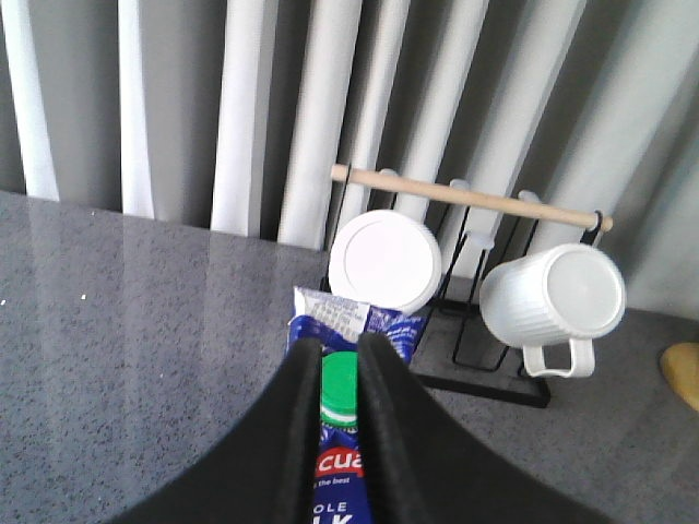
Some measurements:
If you crop this photo a little at a time from the top edge, which of the green cap at <339, 397> or the white mug at <557, 295> gets cut off first?
the white mug
After the white mug at <557, 295> and the green cap at <339, 397> trade places, the white mug at <557, 295> ends up on which side of where it started in the image, right or left?
left
A sideways reach starts at the green cap at <339, 397> and ends at the white mug at <557, 295>. Which image direction is that, right or left?
right
Suppose the image is rotated 180 degrees. Which of the green cap at <339, 397> or the white mug at <557, 295> would end up nearer the bottom edge?
the white mug
